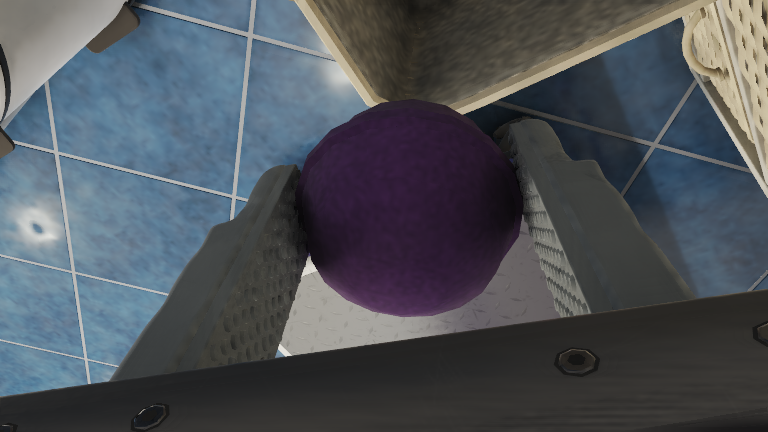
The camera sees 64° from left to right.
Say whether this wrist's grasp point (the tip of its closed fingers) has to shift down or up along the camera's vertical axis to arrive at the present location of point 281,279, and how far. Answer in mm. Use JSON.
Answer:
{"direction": "down", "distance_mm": 27}

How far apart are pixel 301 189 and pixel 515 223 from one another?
60mm

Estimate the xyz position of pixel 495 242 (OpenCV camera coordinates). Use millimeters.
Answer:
(28, 7, 152)

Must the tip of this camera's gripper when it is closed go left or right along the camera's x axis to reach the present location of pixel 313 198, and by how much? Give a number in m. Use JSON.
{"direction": "left", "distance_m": 0.025}

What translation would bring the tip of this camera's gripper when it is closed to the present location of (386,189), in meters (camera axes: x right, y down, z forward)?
(-0.007, 0.005, -0.042)

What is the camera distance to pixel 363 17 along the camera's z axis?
382 millimetres

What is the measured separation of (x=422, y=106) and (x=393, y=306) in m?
0.053

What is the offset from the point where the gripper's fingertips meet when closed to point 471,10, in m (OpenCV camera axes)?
(0.057, -0.139, 0.259)

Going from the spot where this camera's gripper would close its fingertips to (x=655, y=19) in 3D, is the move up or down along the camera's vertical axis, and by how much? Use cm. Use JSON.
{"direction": "up", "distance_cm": 8.9}

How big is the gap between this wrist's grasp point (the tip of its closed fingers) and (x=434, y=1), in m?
0.346

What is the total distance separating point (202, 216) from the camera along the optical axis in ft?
3.522

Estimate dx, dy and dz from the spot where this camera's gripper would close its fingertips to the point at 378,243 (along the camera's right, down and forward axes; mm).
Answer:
(-8, 17, -41)

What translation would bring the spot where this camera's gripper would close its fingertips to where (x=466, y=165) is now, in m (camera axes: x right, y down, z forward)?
(0.013, -0.001, -0.036)

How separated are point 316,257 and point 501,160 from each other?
0.178 feet

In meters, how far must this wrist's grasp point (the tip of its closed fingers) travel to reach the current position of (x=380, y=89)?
0.190

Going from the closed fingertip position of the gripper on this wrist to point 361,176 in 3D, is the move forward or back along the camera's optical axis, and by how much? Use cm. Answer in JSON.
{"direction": "back", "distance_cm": 3.9}

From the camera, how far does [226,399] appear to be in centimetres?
7.4

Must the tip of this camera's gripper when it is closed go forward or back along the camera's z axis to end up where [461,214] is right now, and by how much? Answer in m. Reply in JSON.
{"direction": "back", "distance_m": 0.040}

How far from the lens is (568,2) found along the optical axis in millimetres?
368

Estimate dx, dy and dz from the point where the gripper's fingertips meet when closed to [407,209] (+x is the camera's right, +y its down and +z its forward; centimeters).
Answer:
(-0.2, 0.9, -4.2)
